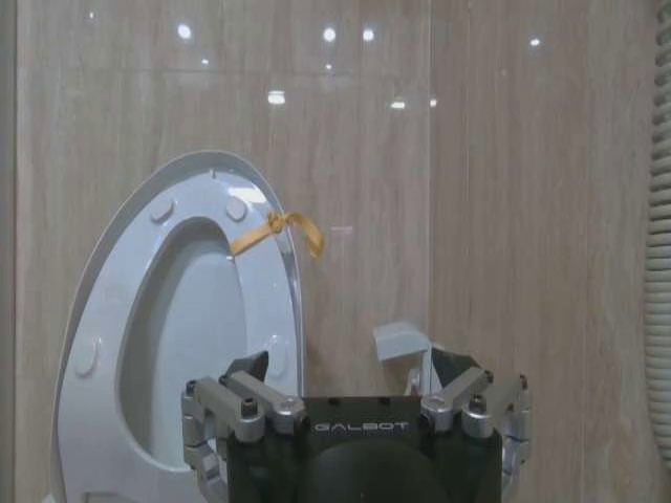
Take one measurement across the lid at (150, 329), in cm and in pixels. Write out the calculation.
True span ≈ 38.6 cm
Edges: (69, 322), (303, 342)
Span in the image = √((303 - 69)² + (342 - 322)²) = 235 px
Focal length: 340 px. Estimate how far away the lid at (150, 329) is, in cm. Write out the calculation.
Distance from the camera = focal length × true span / span in the image = 340 × 38.6 / 235 = 55.8 cm
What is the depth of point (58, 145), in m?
0.845
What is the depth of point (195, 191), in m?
0.602
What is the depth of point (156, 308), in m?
0.583
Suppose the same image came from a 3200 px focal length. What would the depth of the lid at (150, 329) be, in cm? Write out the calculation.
Distance from the camera = focal length × true span / span in the image = 3200 × 38.6 / 235 = 525.6 cm
